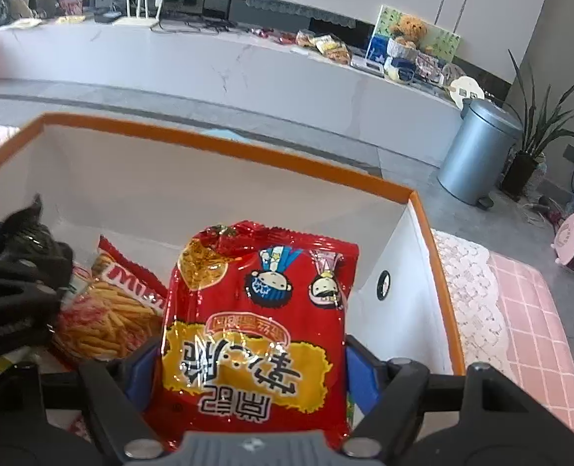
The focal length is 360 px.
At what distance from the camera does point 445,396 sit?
8.2 cm

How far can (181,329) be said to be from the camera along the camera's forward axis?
119 millimetres

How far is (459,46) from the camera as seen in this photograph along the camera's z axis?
1.459 m

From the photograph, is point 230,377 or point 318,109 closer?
point 230,377

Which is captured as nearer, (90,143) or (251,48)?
(90,143)

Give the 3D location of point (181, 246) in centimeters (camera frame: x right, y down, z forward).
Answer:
(-8.9, 1.1, 30.6)

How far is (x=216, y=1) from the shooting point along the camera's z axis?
4.842ft

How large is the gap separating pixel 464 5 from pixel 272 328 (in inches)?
71.50

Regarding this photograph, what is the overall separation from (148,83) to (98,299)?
1.576 m

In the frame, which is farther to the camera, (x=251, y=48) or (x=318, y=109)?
(x=318, y=109)

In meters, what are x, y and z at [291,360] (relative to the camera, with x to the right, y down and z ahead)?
(0.002, 0.042, 0.118)

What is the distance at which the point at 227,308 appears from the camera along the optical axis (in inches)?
5.00

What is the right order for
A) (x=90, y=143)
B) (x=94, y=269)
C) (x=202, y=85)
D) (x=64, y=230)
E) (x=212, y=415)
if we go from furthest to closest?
(x=202, y=85), (x=64, y=230), (x=90, y=143), (x=94, y=269), (x=212, y=415)

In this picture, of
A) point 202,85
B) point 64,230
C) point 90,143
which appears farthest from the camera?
point 202,85

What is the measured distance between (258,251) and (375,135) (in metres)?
1.517

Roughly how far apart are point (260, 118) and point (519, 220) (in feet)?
4.123

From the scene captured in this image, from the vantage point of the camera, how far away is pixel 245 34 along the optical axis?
4.803 ft

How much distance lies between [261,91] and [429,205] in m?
0.820

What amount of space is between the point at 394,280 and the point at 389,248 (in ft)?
0.097

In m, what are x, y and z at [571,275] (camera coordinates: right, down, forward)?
(1.267, 0.161, 1.275)

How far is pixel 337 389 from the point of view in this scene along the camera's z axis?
11.4cm

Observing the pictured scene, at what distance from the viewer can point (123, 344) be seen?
0.176 meters

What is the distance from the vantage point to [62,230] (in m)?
0.293
